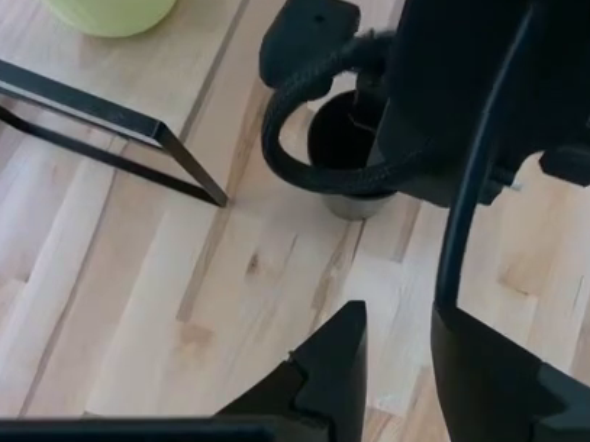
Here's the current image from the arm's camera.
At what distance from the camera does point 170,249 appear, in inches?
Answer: 17.2 inches
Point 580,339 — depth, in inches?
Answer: 15.7 inches
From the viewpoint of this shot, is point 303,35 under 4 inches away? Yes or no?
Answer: no
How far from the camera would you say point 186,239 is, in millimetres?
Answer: 438 millimetres
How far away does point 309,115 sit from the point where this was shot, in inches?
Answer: 17.7 inches
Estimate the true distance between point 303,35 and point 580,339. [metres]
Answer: 0.365 metres
